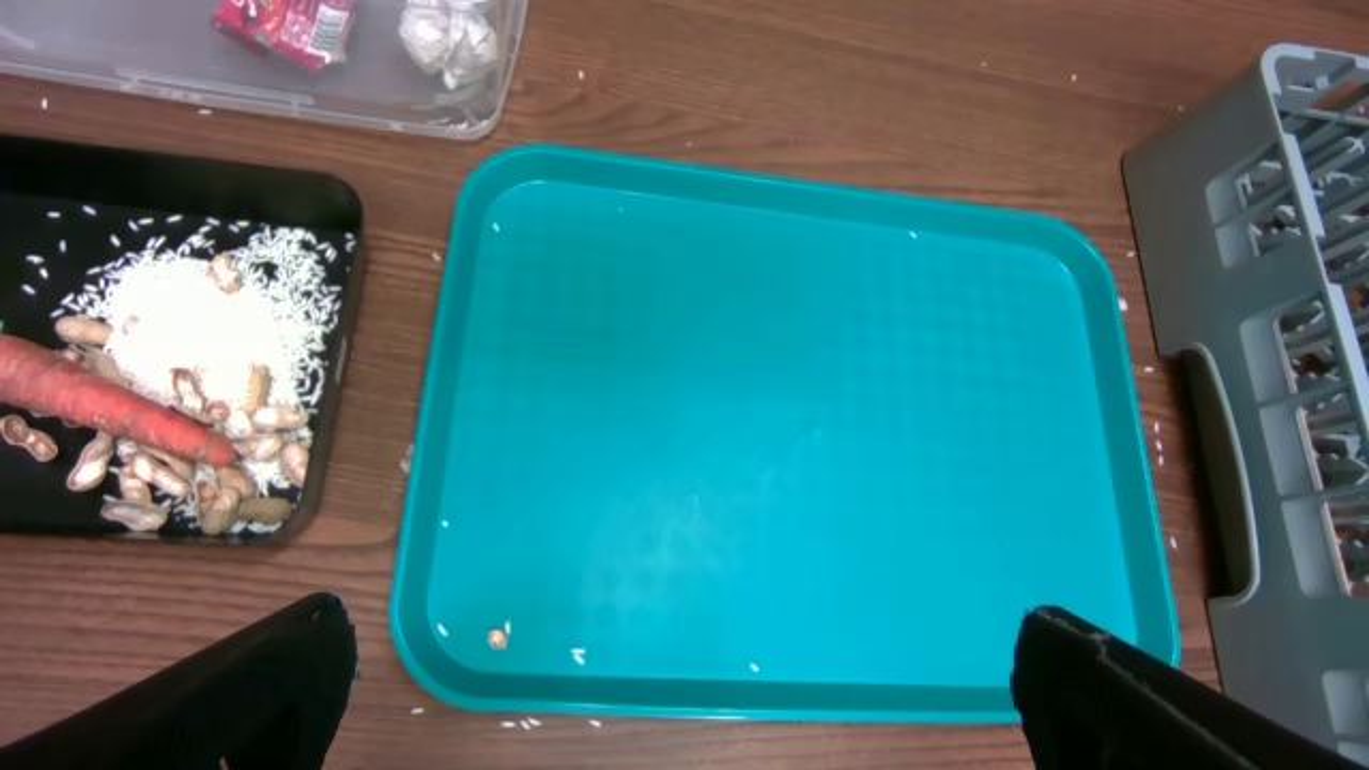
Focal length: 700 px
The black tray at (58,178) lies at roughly 34.8 centimetres from the camera.
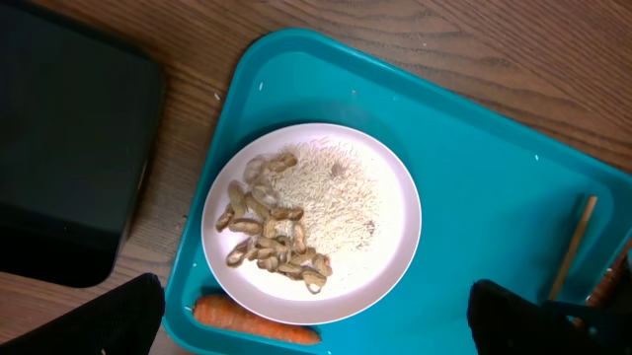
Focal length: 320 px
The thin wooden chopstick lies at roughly 32.0 centimetres from the camera.
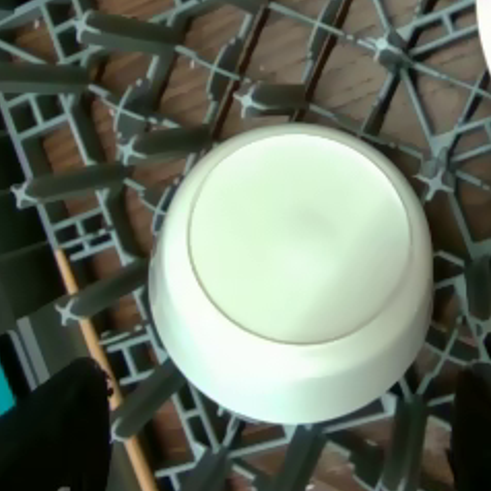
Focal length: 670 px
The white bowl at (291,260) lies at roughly 23.7 centimetres from the camera.
